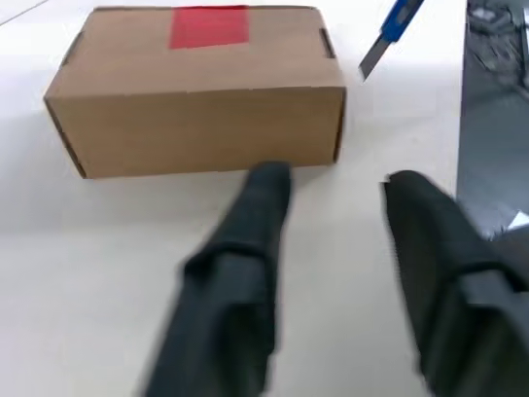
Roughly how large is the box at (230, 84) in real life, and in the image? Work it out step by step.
Actual size ≈ 14.3 cm
Endpoints: (44, 95), (341, 79)
Size in the image = √((341 − 44)² + (95 − 79)²) = 297 px
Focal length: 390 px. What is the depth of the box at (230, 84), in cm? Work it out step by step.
Distance = focal length × actual size ÷ size in the image = 390 × 14.3 ÷ 297 = 18.8 cm
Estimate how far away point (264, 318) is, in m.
0.06
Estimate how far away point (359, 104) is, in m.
0.28
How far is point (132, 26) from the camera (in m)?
0.23
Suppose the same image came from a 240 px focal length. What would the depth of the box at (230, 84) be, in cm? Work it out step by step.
Distance = focal length × actual size ÷ size in the image = 240 × 14.3 ÷ 297 = 11.6 cm
